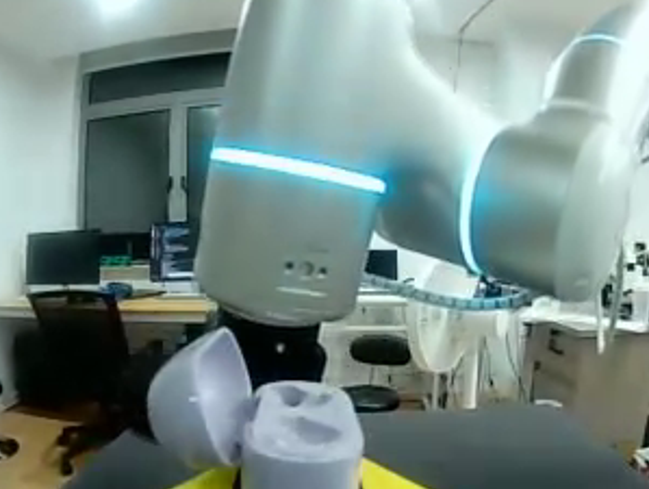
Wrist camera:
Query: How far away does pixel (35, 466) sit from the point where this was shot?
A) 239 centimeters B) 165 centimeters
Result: B
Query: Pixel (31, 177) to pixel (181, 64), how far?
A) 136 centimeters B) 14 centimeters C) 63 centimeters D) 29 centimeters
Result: A
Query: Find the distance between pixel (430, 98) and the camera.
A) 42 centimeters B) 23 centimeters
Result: B
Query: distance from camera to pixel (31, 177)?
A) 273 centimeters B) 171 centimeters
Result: A
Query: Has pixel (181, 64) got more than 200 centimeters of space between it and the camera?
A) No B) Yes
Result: B
